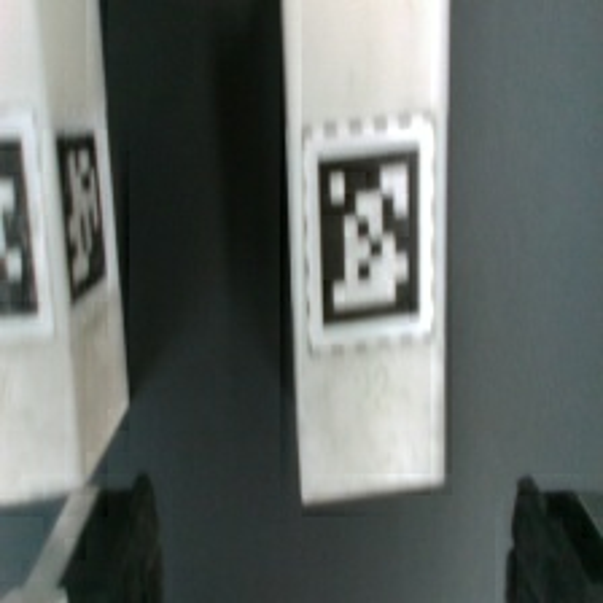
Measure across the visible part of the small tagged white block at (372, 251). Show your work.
Real span ≈ 3.0 cm
Opposite edges: (292, 251), (442, 251)
Span in the image = 442 - 292 = 150 px
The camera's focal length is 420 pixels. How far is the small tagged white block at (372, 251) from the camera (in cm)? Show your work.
Distance from the camera = focal length × real span / span in the image = 420 × 3.0 / 150 = 8.4 cm
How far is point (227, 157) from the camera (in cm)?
11.0
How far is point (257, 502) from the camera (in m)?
0.12
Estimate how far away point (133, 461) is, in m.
0.12
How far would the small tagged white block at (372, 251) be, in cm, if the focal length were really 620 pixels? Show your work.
Distance from the camera = focal length × real span / span in the image = 620 × 3.0 / 150 = 12.4 cm
